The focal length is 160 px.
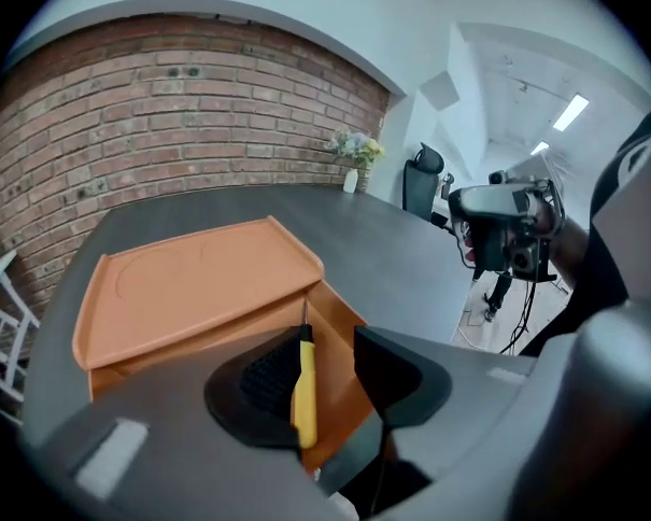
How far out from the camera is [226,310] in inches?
4.66

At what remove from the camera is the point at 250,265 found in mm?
163

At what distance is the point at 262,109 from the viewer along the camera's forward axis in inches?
17.55

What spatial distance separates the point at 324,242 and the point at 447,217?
143.2 centimetres

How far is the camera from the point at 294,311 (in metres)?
0.19

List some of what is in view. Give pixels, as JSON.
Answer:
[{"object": "screwdriver", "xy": [302, 394]}]

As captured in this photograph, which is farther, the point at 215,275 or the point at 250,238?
the point at 250,238

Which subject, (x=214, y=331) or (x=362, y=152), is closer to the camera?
(x=214, y=331)

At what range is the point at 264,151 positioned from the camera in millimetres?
557

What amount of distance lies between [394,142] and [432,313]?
102.4 cm

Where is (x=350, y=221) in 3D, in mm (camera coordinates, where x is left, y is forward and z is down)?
(-76, 483, -120)

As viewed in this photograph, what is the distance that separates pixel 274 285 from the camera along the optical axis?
0.15 m

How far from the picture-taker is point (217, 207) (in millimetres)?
409

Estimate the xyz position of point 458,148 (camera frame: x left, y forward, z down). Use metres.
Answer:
(-1.836, 1.561, -1.520)

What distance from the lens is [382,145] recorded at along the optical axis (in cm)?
88.2

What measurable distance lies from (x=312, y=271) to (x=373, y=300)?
129 millimetres

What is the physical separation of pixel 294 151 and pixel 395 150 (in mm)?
631

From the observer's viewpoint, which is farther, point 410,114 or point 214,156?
point 410,114
